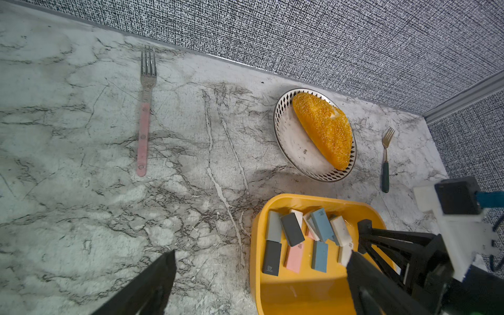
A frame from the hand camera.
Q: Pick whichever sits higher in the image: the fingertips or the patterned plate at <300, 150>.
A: The patterned plate at <300, 150> is higher in the image.
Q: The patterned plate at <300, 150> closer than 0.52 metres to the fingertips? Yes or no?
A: Yes.
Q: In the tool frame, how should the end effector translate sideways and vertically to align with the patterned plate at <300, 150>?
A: Move 0.088 metres to the right and 0.059 metres down.
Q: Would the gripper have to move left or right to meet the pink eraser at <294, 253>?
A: Right, as far as I can tell.
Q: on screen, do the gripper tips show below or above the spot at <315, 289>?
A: In the image, the gripper tips are above the spot at <315, 289>.
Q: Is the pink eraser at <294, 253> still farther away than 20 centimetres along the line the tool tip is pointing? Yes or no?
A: No.
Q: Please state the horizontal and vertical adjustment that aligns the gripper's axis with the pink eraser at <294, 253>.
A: Aligning the claw with the pink eraser at <294, 253> in the end effector's frame takes 0.060 metres to the right and 0.166 metres down.
